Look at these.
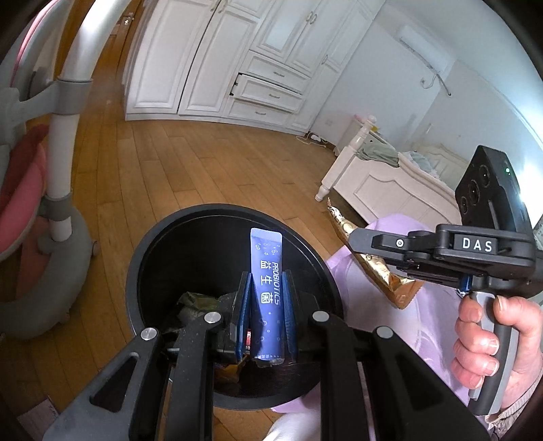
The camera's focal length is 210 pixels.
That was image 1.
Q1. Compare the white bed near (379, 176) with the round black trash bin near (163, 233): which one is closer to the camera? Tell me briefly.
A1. It looks like the round black trash bin is nearer.

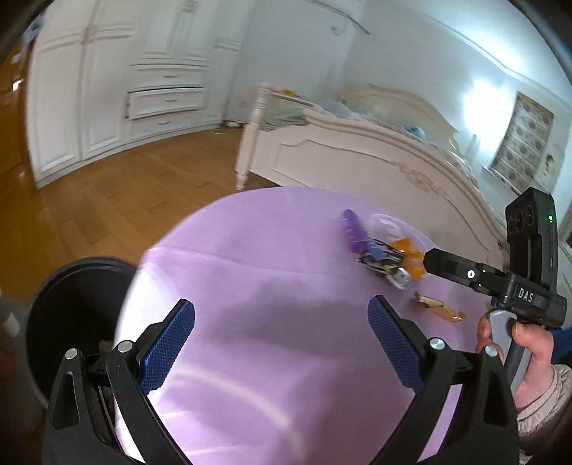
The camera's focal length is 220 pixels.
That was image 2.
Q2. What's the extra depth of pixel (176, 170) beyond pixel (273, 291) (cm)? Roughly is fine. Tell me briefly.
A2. Roughly 119 centimeters farther from the camera.

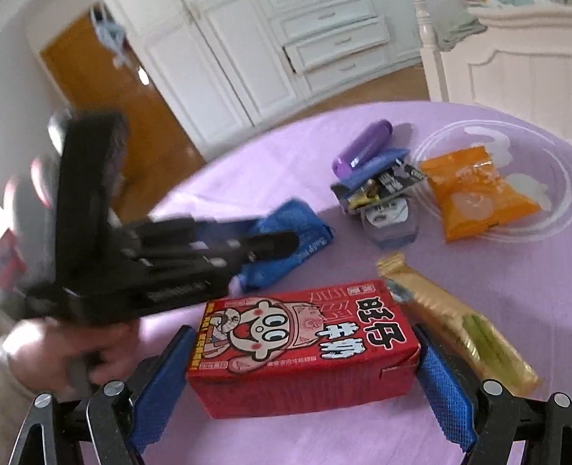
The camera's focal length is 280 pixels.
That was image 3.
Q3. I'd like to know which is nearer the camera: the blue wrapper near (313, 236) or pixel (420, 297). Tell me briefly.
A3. Pixel (420, 297) is closer to the camera.

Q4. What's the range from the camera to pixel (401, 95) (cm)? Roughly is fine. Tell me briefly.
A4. About 165 centimeters from the camera.

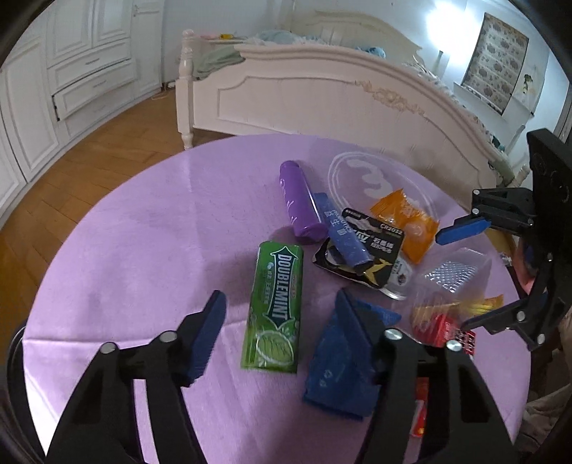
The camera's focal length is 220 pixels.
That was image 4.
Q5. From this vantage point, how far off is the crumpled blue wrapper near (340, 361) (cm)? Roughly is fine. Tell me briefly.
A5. Its depth is about 10 centimeters.

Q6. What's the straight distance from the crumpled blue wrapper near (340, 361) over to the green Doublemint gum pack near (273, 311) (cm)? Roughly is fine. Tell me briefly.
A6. About 5 centimeters, straight-line.

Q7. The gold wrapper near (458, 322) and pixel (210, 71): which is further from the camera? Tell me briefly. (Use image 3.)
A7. Farther: pixel (210, 71)

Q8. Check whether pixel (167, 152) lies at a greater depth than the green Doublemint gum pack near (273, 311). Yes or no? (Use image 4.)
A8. yes

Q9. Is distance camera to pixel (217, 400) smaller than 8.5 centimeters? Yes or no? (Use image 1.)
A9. no

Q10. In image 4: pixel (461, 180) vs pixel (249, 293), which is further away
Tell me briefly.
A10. Looks like pixel (461, 180).

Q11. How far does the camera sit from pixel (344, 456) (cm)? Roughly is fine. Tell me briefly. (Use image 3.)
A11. I'd say 10 centimeters.

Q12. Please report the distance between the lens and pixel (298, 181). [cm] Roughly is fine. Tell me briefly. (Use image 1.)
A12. Roughly 156 centimeters from the viewpoint.

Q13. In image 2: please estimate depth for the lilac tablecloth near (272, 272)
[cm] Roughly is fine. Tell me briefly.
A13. Roughly 23 centimeters from the viewpoint.

